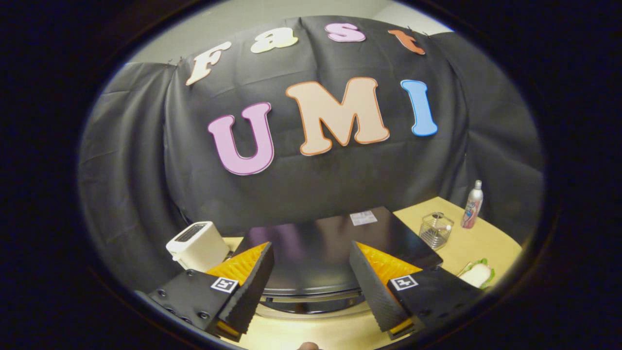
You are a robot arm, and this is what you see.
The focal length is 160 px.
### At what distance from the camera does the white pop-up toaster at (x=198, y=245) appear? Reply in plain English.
The distance from the camera to the white pop-up toaster at (x=198, y=245) is 33.0 centimetres.

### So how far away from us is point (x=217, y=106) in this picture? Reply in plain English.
Judging by eye, point (x=217, y=106) is 50.1 centimetres from the camera.

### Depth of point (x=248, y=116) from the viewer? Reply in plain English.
From the lens, point (x=248, y=116) is about 51.1 centimetres away.

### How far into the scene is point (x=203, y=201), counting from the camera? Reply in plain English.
From the lens, point (x=203, y=201) is about 61.2 centimetres away.

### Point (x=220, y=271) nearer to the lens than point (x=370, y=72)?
Yep

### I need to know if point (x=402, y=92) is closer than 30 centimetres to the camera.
Nope

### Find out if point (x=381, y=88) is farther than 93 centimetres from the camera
Nope

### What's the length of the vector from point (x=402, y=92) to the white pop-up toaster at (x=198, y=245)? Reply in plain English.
Straight-line distance, point (x=402, y=92) to the white pop-up toaster at (x=198, y=245): 96.6 centimetres.

